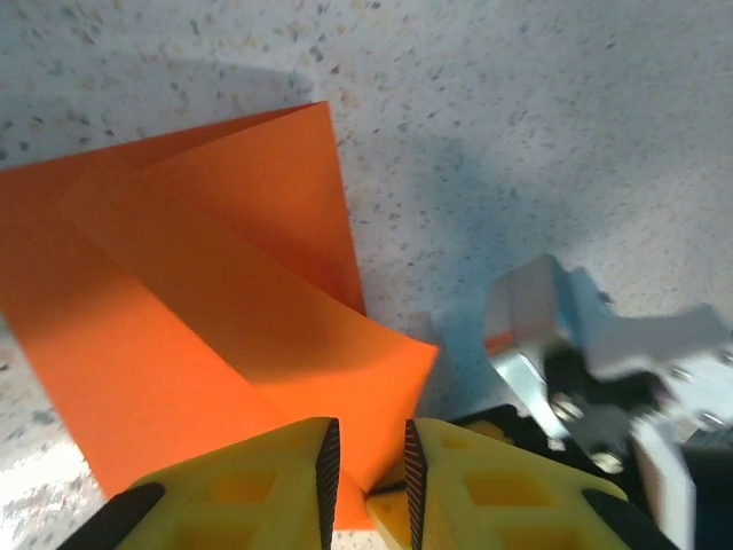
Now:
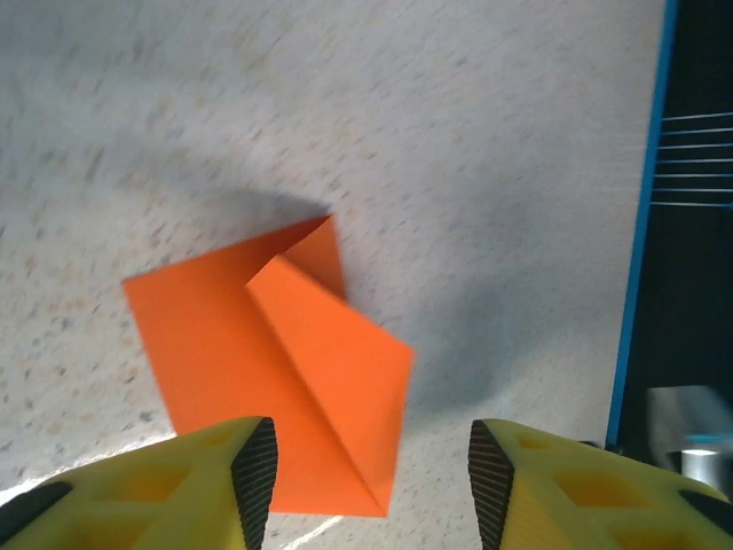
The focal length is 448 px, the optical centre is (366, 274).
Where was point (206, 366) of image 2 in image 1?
[135, 335]
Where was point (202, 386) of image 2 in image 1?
[133, 364]
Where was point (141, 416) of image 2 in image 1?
[37, 413]
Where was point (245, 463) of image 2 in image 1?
on the gripper
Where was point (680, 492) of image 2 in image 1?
on the gripper
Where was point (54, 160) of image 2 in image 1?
out of view
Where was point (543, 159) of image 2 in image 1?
[651, 17]
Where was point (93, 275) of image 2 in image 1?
out of view
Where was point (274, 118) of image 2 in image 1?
out of view
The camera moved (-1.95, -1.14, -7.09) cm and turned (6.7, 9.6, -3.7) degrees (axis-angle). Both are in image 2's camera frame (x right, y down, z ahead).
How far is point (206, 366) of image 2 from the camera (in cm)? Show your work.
In image 1: (135, 335)
Lens distortion: small
Without the rotation = (135, 335) rotated by (-6.7, -9.6, 3.7) degrees = (17, 380)
Disparity in x = 17 - 206 = -189 px
Pixels from centre = 17 - 366 = -349 px
Depth = (focal length * move right - pixels from centre * move ahead) / disparity = (448 * (-1.95) - (-349) * (-7.09)) / (-189) = (-873.6 - 2474.41) / (-189) = -3348.01 / (-189) = 17.7 cm
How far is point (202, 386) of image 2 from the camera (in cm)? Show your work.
In image 1: (133, 364)
Lens distortion: small
Without the rotation = (133, 364) rotated by (-6.7, -9.6, 3.7) degrees = (9, 414)
Disparity in x = 9 - 202 = -193 px
Pixels from centre = 9 - 366 = -357 px
Depth = (focal length * move right - pixels from centre * move ahead) / disparity = (448 * (-1.95) - (-357) * (-7.09)) / (-193) = (-873.6 - 2531.13) / (-193) = -3404.73 / (-193) = 17.6 cm
